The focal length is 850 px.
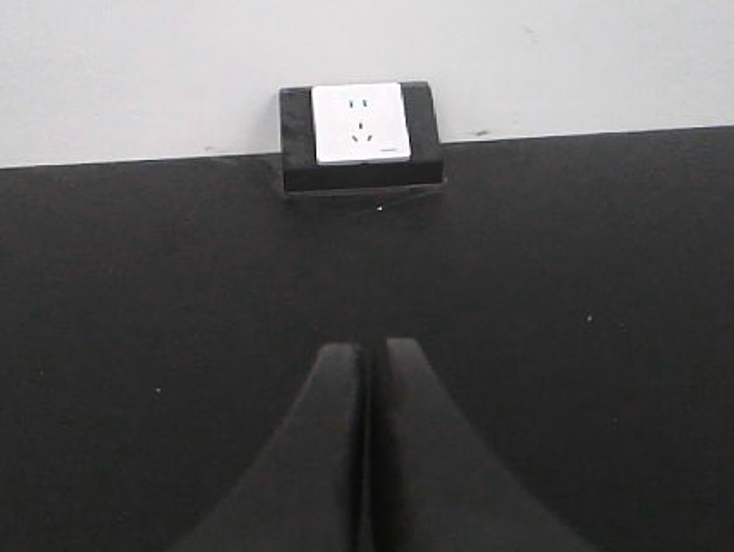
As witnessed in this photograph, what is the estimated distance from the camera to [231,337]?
58.5cm

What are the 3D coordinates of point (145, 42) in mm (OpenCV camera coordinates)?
(-205, -216, 766)

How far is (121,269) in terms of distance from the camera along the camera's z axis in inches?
25.83

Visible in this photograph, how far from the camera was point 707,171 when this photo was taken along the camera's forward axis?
79.1cm

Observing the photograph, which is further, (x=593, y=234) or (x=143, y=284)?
(x=593, y=234)

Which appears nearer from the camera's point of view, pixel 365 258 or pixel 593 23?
pixel 365 258

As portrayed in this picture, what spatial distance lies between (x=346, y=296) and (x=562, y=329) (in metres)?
0.155

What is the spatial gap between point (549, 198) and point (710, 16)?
10.44 inches

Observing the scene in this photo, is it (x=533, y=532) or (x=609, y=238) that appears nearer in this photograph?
(x=533, y=532)

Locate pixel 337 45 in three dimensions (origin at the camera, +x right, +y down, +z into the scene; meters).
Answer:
(-0.028, -0.219, 0.791)

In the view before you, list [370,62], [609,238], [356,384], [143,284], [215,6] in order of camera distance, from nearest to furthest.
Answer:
1. [356,384]
2. [143,284]
3. [609,238]
4. [215,6]
5. [370,62]

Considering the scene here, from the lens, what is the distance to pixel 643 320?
59.7cm

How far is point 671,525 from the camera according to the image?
45.3 centimetres

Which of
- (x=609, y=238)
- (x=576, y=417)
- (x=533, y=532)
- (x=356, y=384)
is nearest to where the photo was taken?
(x=533, y=532)

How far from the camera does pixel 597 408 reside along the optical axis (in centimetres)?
52.4

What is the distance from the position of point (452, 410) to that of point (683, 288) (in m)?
0.577

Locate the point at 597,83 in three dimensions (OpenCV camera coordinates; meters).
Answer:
(0.233, -0.194, 0.843)

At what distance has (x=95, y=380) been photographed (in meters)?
0.549

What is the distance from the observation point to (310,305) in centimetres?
61.5

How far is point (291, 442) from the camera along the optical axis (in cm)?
9.0

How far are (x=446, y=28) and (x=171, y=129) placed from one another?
0.934 feet

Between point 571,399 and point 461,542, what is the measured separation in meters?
0.475

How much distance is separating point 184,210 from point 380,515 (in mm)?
652
